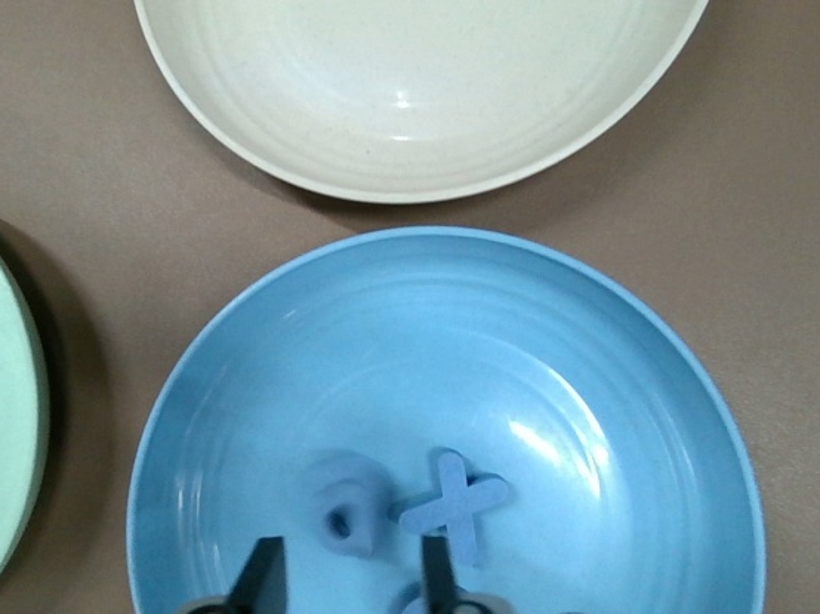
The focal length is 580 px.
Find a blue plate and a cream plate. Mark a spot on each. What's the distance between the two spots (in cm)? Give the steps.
Blue plate: at (397, 348), depth ~ 19.6 cm
Cream plate: at (367, 99), depth ~ 20.4 cm
Gap across the image ~ 9.0 cm
Depth gap = 20.4 - 19.6 = 0.8 cm
Straight-line distance = sqrt(gap across the image**2 + depth gap**2) = sqrt(9.0**2 + 0.8**2) = 9.0 cm
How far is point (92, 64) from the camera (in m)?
0.222
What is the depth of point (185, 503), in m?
0.194
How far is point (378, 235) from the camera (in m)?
0.176
